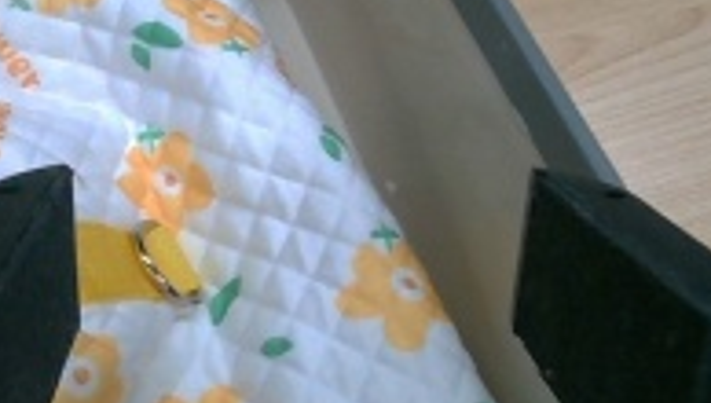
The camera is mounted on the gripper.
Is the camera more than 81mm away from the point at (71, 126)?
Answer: Yes.
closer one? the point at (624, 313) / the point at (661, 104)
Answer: point at (624, 313)
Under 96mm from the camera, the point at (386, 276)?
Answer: No.
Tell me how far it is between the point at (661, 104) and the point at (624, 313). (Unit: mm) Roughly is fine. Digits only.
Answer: 220
